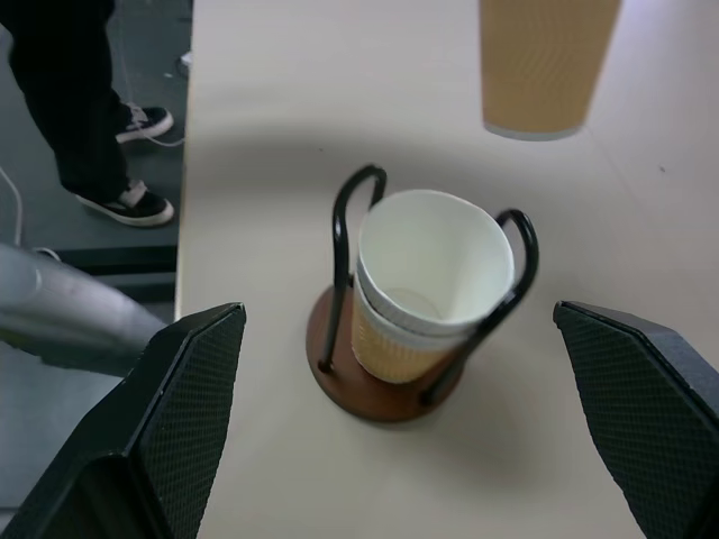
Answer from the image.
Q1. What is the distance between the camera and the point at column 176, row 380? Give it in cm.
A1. 6.7 cm

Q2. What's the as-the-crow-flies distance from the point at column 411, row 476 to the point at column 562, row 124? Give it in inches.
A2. 8.2 in

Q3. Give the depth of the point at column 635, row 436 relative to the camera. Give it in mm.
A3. 74 mm

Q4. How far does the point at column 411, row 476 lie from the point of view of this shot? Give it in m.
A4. 0.253 m

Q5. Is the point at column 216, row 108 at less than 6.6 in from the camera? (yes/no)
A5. no

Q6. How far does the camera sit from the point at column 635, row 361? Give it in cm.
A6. 7.5 cm

